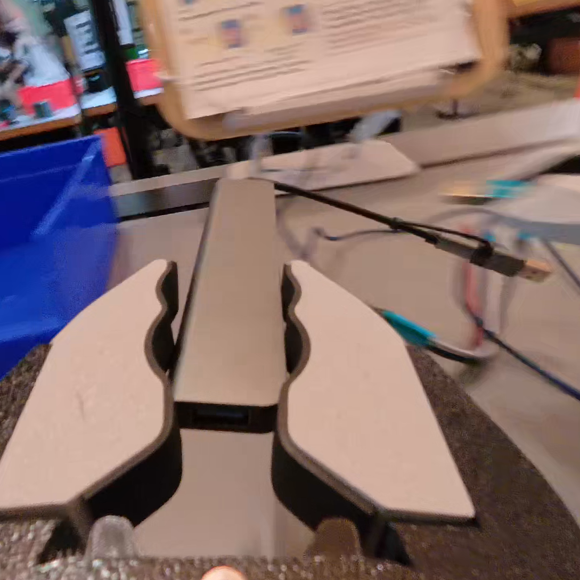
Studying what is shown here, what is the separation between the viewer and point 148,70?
1.483m

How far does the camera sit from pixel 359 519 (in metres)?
0.065

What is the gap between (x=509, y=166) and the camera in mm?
508

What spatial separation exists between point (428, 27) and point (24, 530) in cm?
51.1

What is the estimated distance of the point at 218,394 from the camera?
0.304 ft

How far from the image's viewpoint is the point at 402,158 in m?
0.568

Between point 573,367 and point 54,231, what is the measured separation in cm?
28.8

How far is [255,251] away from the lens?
0.145 meters

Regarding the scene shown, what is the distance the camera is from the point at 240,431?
0.095m

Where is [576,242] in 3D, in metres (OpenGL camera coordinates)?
(0.092, 0.015, -0.160)

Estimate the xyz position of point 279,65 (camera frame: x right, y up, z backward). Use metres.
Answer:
(-0.015, 0.215, -0.423)

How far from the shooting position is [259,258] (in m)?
0.141

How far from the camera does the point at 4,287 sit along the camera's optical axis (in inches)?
14.67

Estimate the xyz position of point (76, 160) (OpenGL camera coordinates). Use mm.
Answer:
(-234, 139, -437)

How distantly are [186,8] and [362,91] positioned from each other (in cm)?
18.8
